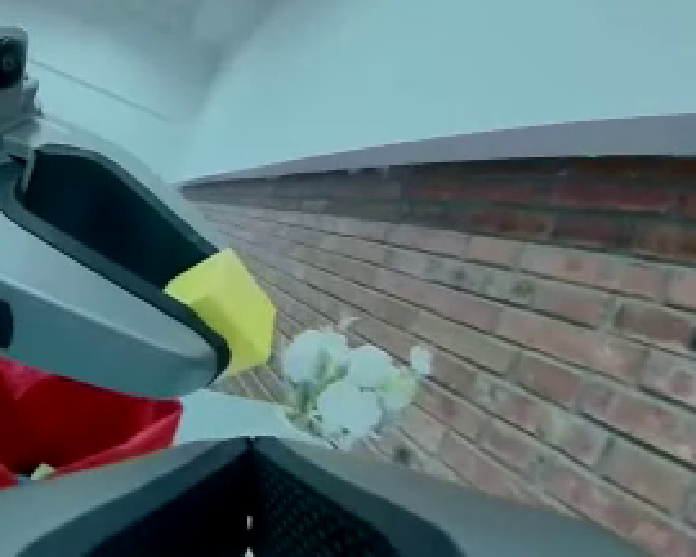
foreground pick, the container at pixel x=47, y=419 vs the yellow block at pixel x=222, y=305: yellow block
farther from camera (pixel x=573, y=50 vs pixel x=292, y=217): pixel x=292, y=217
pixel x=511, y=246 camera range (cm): 71
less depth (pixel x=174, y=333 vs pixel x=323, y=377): pixel x=174, y=333
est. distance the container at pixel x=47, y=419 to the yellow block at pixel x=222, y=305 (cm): 27
